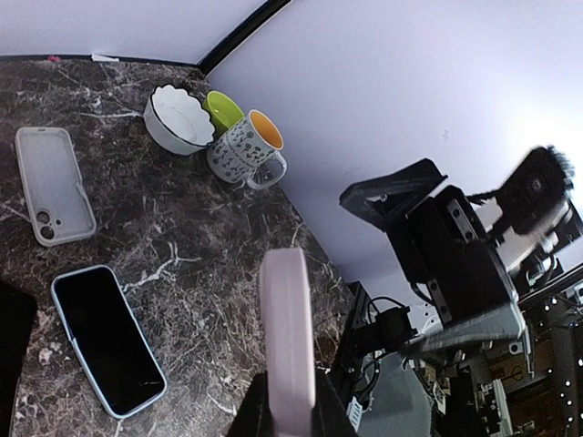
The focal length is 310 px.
### How much distance lies between the patterned mug at (253, 141) and the case at (57, 202), point to point?
A. 32 centimeters B. 15 centimeters C. 64 centimeters
A

### How much distance lies between the green bowl at (223, 104) and the white bowl at (177, 108), point to point?
A. 14 centimeters B. 7 centimeters C. 3 centimeters
A

### Determine whether the patterned mug is wider than 29 centimeters.
A. No B. Yes
A

### between the white bowl at (177, 108) and the case at (57, 202) which is further from camera
A. the white bowl B. the case
A

### Camera-wise, the green bowl at (223, 104) or the patterned mug, which is closer?
A. the patterned mug B. the green bowl
A

